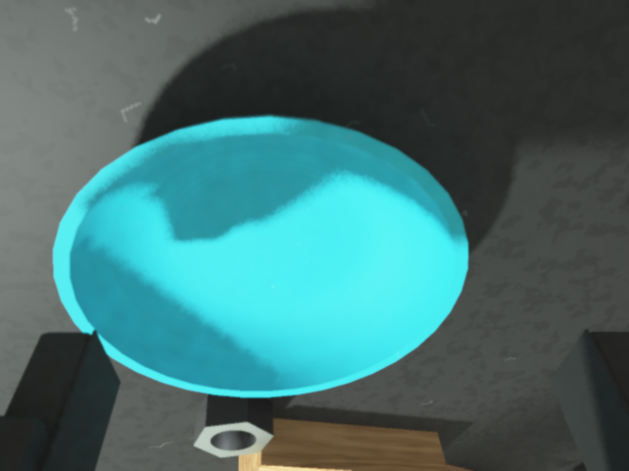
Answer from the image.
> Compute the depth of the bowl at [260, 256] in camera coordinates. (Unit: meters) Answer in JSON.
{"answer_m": 0.128}
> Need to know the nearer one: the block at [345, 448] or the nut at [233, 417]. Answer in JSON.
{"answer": "nut"}
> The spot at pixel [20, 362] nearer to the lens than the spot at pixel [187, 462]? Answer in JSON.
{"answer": true}
